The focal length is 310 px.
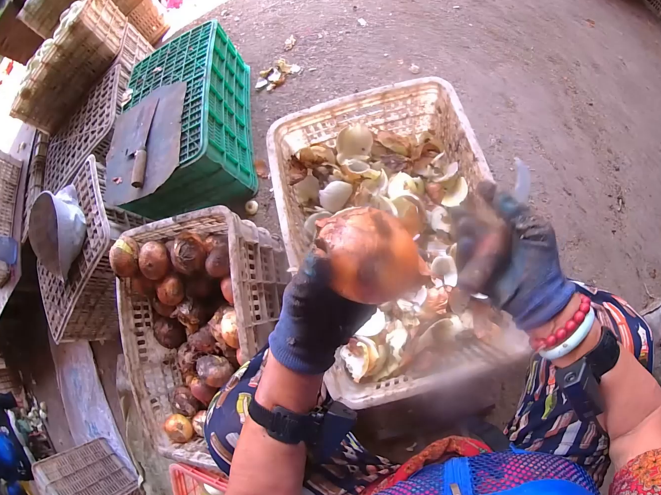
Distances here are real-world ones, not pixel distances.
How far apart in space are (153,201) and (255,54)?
642 mm

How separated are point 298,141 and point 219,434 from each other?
1.743 feet

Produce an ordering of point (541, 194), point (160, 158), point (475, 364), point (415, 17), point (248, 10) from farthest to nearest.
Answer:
1. point (248, 10)
2. point (415, 17)
3. point (541, 194)
4. point (160, 158)
5. point (475, 364)

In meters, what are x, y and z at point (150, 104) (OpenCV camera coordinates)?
(-0.503, -0.368, 0.650)

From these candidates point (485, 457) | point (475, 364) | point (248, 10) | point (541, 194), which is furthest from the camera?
point (248, 10)

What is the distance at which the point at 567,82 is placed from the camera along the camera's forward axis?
27.84 inches

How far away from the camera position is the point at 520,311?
0.240 metres

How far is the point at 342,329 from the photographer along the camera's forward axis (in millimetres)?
286

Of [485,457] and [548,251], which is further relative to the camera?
[485,457]

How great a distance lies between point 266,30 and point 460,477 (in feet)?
4.416

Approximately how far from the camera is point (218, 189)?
2.621 feet

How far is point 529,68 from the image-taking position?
73.8 cm

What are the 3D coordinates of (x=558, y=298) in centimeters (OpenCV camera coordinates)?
(19.9, 4.6, 21.4)

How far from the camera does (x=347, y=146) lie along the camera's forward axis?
0.612m

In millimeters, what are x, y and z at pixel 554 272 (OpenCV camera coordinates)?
(197, 23, 220)

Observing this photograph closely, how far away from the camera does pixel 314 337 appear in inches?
10.51

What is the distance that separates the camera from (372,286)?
230 mm

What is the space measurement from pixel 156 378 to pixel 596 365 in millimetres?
858

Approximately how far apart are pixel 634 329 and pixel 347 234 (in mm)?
350

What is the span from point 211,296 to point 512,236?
1.978 ft

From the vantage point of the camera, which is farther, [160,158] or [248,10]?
[248,10]

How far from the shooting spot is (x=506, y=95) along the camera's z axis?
741 millimetres

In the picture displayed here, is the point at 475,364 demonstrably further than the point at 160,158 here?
No
